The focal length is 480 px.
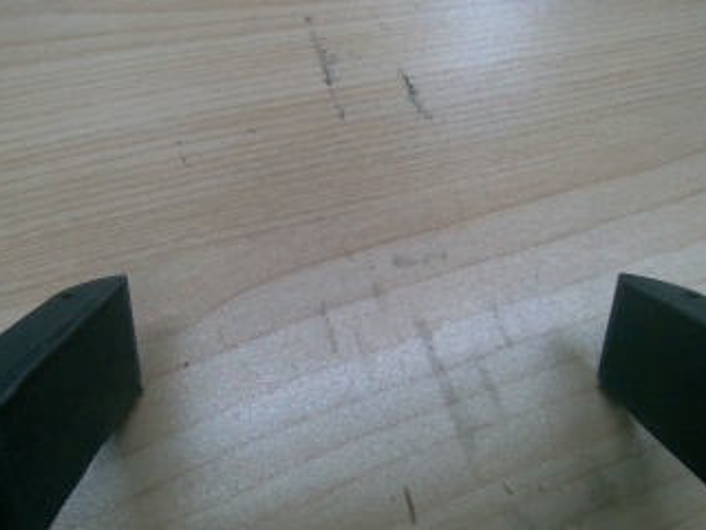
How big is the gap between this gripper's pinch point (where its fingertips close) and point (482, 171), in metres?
0.044

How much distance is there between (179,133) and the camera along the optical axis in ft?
0.402

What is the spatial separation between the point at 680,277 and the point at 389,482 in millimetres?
80

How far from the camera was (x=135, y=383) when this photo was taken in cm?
9.0

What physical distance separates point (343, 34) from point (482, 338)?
0.098 metres

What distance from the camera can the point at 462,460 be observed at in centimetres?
9.1

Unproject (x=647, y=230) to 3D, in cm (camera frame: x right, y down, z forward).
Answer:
(6.9, -0.8, 11.7)

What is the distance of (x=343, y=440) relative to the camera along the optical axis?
0.300ft

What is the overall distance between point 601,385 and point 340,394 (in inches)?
2.07

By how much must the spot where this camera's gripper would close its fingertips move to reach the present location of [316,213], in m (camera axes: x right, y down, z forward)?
(-0.010, -0.020, 0.000)

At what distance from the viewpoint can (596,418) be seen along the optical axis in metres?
0.097

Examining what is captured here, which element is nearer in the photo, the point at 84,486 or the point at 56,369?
the point at 56,369

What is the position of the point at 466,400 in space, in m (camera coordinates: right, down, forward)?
(0.022, 0.027, 0.097)

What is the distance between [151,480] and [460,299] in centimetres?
7.2

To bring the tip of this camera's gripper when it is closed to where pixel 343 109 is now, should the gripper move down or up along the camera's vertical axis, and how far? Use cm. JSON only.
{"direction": "up", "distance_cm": 4.9}

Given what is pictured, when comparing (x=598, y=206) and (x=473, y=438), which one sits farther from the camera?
(x=598, y=206)

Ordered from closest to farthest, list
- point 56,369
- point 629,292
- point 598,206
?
point 56,369, point 629,292, point 598,206

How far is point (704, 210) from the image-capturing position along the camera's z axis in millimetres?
121

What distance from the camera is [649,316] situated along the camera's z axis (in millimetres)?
79

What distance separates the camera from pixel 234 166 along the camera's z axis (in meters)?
0.119

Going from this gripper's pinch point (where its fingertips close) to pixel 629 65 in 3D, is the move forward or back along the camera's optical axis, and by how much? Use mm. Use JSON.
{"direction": "forward", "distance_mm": 28}

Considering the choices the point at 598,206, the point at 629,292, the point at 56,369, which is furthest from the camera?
the point at 598,206

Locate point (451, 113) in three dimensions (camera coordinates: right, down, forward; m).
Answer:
(0.026, -0.041, 0.130)

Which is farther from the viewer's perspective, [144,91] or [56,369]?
[144,91]

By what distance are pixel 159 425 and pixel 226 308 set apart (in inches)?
1.05

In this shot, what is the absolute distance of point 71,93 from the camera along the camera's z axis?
12.7 centimetres

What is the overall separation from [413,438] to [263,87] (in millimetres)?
98
